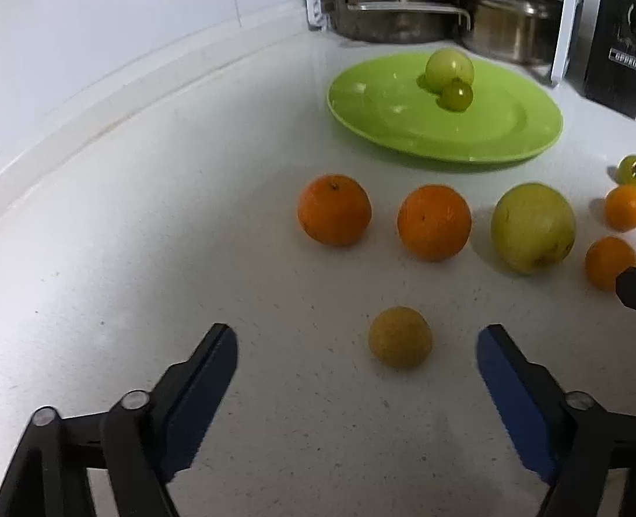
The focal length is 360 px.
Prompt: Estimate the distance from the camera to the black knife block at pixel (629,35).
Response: approx. 224 mm

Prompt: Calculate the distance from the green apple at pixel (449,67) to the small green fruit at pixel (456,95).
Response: approx. 36 mm

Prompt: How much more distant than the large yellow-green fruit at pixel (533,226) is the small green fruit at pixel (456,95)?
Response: approx. 125 mm

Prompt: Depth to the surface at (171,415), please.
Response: approx. 69 mm

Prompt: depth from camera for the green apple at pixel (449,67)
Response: approx. 289 mm

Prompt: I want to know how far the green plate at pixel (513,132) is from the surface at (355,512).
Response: approx. 299 mm

